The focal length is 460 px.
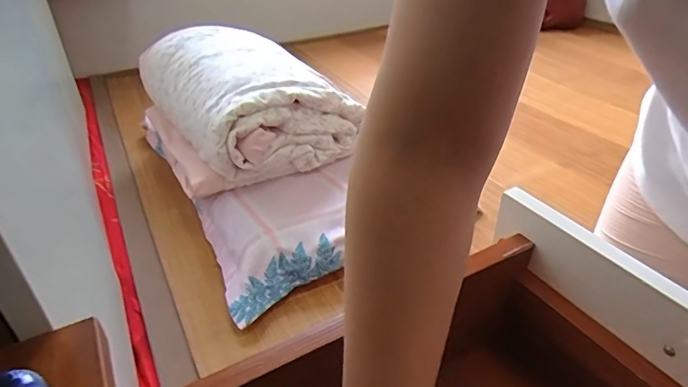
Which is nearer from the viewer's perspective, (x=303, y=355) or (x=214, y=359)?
(x=303, y=355)

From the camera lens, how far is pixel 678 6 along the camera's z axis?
0.635 ft

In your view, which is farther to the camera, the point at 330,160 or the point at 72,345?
the point at 330,160

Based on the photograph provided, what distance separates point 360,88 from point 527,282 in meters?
1.322

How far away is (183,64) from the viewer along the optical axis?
93.2cm

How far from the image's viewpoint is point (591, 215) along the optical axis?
1051 mm

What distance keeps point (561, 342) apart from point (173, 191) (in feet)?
3.053

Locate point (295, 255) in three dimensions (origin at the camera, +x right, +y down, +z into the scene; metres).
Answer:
(-0.075, 0.096, 0.719)

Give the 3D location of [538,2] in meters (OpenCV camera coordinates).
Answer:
(0.096, -0.094, 0.228)

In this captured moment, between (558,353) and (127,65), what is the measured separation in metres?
1.807

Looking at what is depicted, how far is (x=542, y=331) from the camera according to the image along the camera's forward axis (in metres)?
0.404

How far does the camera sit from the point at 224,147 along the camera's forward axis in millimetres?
755

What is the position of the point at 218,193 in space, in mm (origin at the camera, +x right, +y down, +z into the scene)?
(-226, -1, 831)

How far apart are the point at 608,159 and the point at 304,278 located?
0.801 m

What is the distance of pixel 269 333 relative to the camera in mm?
671

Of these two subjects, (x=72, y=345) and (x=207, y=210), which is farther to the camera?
(x=207, y=210)

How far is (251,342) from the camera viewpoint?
2.153ft

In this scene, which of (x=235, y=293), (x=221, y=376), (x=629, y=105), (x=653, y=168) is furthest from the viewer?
(x=629, y=105)

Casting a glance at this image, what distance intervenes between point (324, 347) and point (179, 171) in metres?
0.690

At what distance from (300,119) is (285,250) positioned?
0.241 metres

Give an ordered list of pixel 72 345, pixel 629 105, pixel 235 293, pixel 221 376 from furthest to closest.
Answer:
pixel 629 105 > pixel 235 293 > pixel 221 376 > pixel 72 345

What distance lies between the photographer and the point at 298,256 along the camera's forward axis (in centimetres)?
72.0

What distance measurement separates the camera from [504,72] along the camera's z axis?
234mm
